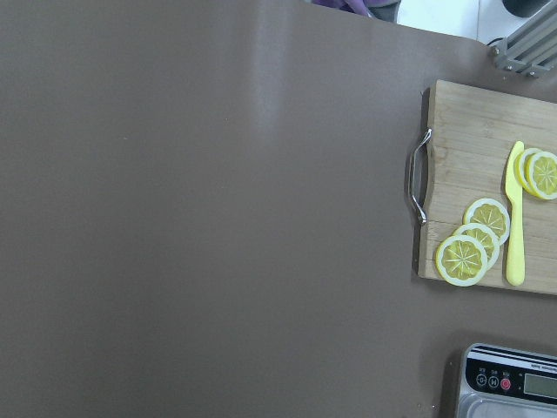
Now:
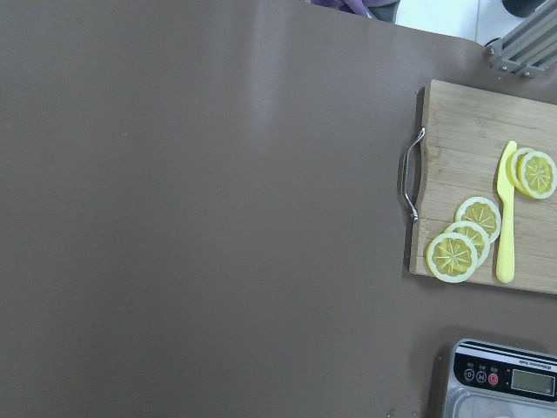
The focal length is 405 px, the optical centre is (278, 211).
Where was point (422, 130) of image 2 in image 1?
[428, 131]
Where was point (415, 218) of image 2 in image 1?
[423, 220]
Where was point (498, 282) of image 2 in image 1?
[508, 285]
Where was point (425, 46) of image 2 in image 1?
[429, 46]
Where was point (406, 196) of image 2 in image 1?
[414, 198]
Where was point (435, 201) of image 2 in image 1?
[443, 203]
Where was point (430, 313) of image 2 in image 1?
[440, 317]
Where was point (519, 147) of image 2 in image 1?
[526, 147]
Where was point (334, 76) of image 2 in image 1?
[338, 77]
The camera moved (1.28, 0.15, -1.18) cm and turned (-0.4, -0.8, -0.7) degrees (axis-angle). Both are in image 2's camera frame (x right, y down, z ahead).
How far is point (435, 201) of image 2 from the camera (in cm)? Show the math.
Same point in image 1: (443, 203)
Lens distortion: small
Without the rotation = (443, 203) rotated by (0.4, 0.8, 0.7) degrees = (450, 202)
Disparity in x = 450 − 435 = 15 px
Pixels from centre = 450 − 278 = 172 px
Depth = (focal length × move right − pixels from centre × move ahead) ÷ disparity = (405 × 1.28 − 172 × (-1.18)) ÷ 15 = (518.4 − (-202.96)) ÷ 15 = 721.36 ÷ 15 = 48.1 cm
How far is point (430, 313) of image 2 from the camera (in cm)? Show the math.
Same point in image 1: (440, 317)
Lens distortion: small
Without the rotation = (440, 317) rotated by (0.4, 0.8, 0.7) degrees = (445, 317)
Disparity in x = 445 − 430 = 15 px
Pixels from centre = 445 − 278 = 167 px
Depth = (focal length × move right − pixels from centre × move ahead) ÷ disparity = (405 × 1.28 − 167 × (-1.18)) ÷ 15 = (518.4 − (-197.06)) ÷ 15 = 715.46 ÷ 15 = 47.7 cm
